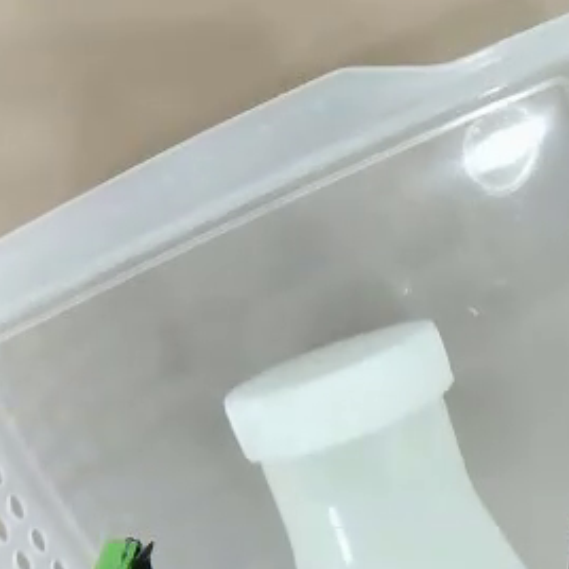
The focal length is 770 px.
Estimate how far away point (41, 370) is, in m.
0.205
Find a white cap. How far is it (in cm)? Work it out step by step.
Location: (336, 395)
Opposite edges: (235, 430), (447, 354)
Size in the image = √((447 - 235)² + (430 - 354)²) = 225 px
True size ≈ 4.9 cm
Distance = focal length × true size / size in the image = 770 × 4.9 / 225 = 16.8 cm
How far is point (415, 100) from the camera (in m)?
0.116
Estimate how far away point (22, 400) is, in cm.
20.8
